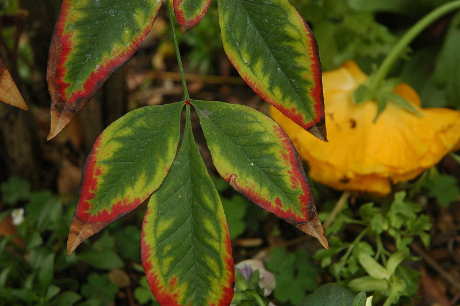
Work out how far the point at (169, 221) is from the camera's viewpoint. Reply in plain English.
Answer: Roughly 6.5 inches.
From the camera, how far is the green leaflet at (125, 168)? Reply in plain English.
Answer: Somewhere near 6.4 inches.
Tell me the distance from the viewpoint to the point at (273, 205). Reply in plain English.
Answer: Roughly 6.4 inches.
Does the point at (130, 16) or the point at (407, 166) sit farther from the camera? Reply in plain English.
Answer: The point at (407, 166) is deeper.
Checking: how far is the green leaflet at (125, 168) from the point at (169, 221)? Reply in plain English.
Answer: Roughly 0.8 inches in a straight line.
